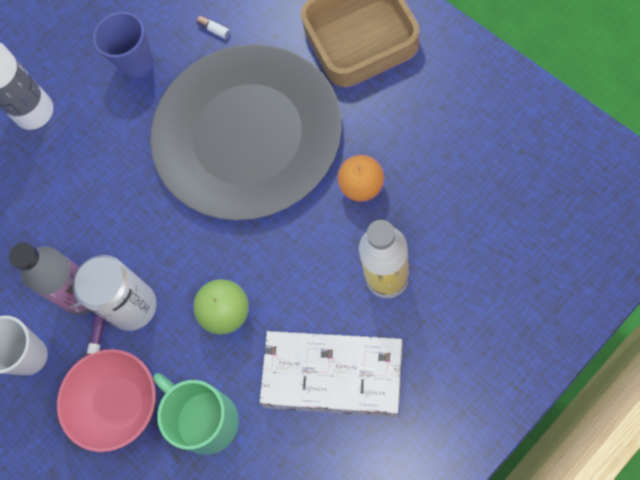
Input: The bottle at x=48, y=275 — depth?
Options: 1605 millimetres | 970 millimetres | 586 millimetres | 354 millimetres
Output: 970 millimetres
Input: Pixel x=234, y=287 — depth?
Options: 1029 millimetres | 471 millimetres | 2247 millimetres | 216 millimetres
Output: 1029 millimetres
Input: The box at x=332, y=374 — depth?
Options: 2023 millimetres | 693 millimetres | 990 millimetres | 1416 millimetres
Output: 990 millimetres
Input: The bowl at x=106, y=400 — depth?
Options: 1050 millimetres | 542 millimetres
Output: 1050 millimetres
Input: The plate at x=245, y=132 — depth?
Options: 2453 millimetres | 1150 millimetres | 539 millimetres | 5233 millimetres
Output: 1150 millimetres
Input: Pixel x=298, y=172 — depth?
Options: 558 millimetres | 4435 millimetres | 1114 millimetres | 2222 millimetres
Output: 1114 millimetres
